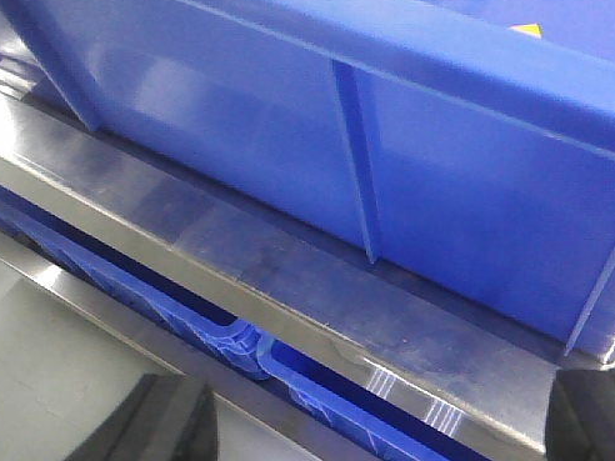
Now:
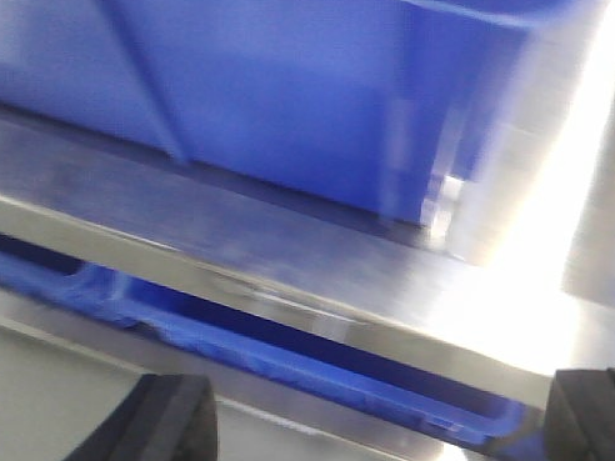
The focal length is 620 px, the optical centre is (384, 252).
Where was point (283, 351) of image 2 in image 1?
[406, 437]
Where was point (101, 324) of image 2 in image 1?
[236, 373]
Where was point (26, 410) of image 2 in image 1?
hidden
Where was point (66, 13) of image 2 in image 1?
[313, 128]
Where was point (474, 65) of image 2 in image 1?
out of view
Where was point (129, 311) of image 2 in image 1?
[266, 368]
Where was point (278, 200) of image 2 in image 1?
[459, 311]
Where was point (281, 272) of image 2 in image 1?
[457, 386]
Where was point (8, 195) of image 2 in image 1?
[220, 270]
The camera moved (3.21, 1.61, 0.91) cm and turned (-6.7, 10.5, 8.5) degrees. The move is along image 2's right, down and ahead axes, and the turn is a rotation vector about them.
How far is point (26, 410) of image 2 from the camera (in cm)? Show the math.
Same point in image 1: hidden, so can't triangulate
Depth by eye ≈ 109.3 cm
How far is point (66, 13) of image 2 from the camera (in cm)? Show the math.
Same point in image 1: (313, 128)
Lens distortion: small
With the camera's turn undone = (313, 128) rotated by (6.7, -10.5, -8.5) degrees = (165, 65)
Shift in x = 165 - 66 = 99 px
Pixels from centre = 165 - 384 = -219 px
Depth = (focal length × move right - pixels from centre × move ahead) / shift = (620 × 3.21 - (-219) × 0.91) / 99 = (1990.2 - (-199.29)) / 99 = 2189.49 / 99 = 22.1 cm
